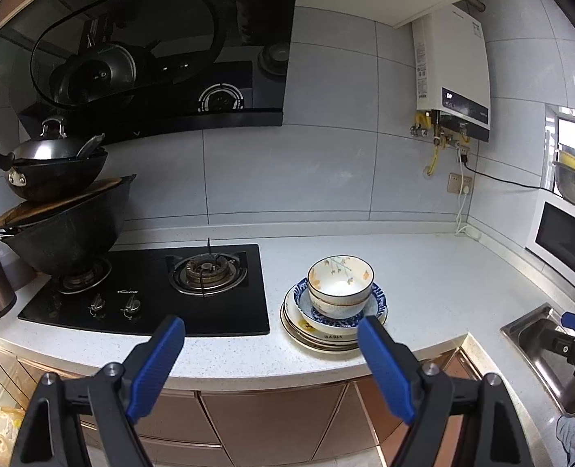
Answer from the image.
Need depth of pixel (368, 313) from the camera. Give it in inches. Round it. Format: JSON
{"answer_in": 16}
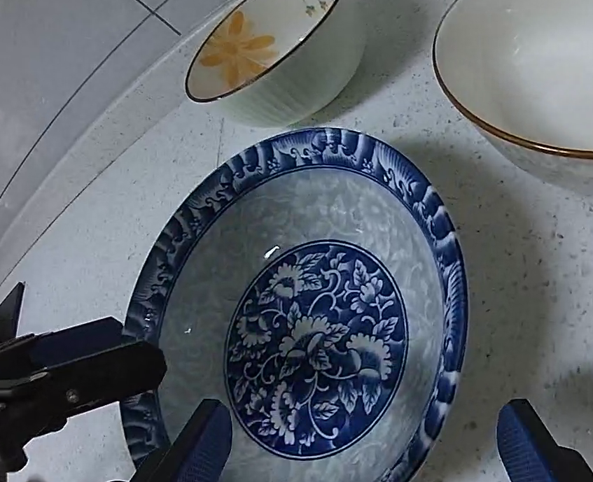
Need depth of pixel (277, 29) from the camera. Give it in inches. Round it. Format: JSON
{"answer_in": 12}
